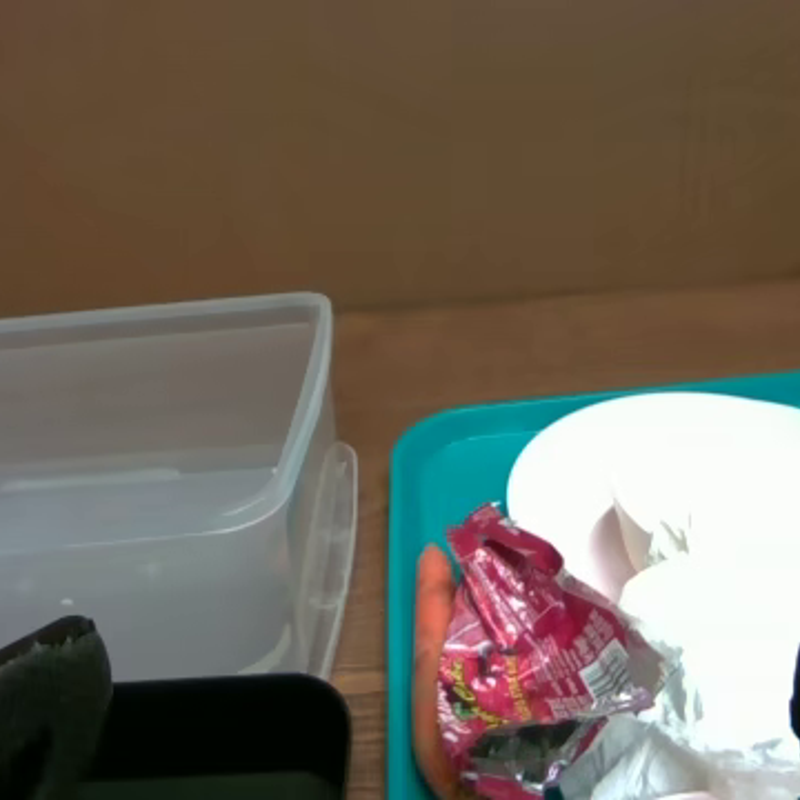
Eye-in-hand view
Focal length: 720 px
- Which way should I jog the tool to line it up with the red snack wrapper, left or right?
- right
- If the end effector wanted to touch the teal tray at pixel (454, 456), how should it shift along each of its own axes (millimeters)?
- 1 mm right; 139 mm down; 290 mm forward
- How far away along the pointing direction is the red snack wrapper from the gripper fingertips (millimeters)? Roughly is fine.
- 113 mm
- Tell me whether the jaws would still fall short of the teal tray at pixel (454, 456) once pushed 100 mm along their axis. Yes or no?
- yes
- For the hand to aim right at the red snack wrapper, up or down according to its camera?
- down
